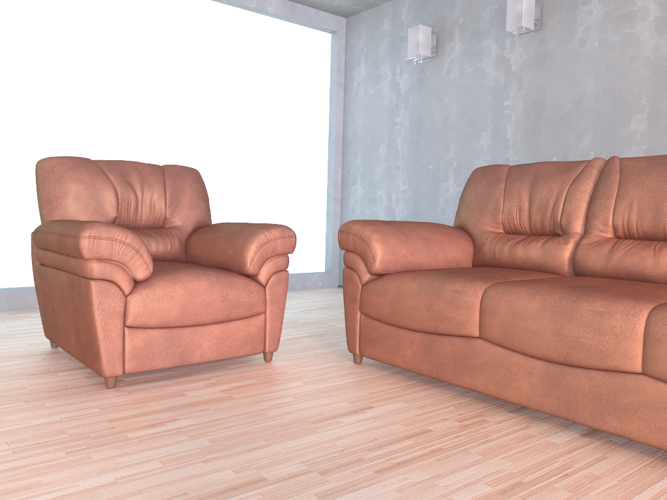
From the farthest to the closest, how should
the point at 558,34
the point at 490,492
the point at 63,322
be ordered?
the point at 558,34, the point at 63,322, the point at 490,492

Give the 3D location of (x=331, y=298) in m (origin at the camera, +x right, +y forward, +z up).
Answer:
(-0.02, 4.66, -0.39)

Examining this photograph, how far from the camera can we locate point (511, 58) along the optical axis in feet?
12.9

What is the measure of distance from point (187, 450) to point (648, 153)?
295 centimetres

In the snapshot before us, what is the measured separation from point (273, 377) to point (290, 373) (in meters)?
0.10

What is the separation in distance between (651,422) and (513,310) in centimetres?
51

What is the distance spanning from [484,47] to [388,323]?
2572 millimetres

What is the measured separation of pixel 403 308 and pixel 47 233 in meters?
1.47

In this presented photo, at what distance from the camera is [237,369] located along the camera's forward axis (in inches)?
97.6

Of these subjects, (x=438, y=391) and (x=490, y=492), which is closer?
(x=490, y=492)

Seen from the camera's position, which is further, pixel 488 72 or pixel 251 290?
pixel 488 72

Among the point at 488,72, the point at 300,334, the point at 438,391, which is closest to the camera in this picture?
the point at 438,391

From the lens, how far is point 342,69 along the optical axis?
17.4 ft

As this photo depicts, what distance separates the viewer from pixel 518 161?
3.91 metres

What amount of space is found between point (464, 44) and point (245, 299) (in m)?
2.82

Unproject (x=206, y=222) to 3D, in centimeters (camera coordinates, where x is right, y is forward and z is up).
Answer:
(-68, 307, 15)

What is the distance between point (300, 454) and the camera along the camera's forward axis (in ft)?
5.31

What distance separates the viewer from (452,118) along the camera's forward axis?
434 cm

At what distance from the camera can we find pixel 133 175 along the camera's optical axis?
286 cm

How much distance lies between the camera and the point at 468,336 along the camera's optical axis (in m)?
2.10

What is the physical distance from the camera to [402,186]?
4.75 metres

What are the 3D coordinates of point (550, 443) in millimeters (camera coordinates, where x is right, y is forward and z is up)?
(656, 1750, -587)

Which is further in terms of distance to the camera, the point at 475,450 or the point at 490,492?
the point at 475,450
